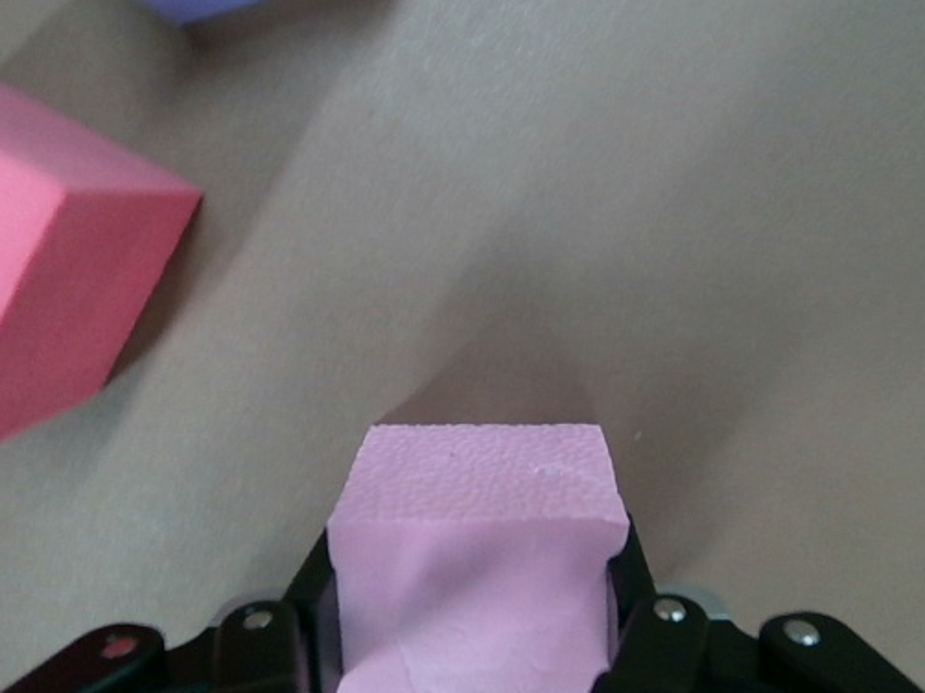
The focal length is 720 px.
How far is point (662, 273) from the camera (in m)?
0.182
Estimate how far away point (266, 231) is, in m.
0.178
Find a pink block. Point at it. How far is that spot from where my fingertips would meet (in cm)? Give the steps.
Where the fingertips would meet: pixel (480, 546), depth ≈ 16.4 cm
Pink block: pixel (476, 533), depth ≈ 13.0 cm
Ahead = object depth − fingertip depth = 13.0 − 16.4 = -3.4 cm
Right of the fingertips ≈ 0.1 cm
Down from the fingertips ≈ -1.5 cm
Distance = √(ahead² + right² + down²) = √((-3.4)² + 0.1² + (-1.5)²) = 3.7 cm
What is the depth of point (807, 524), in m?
0.191
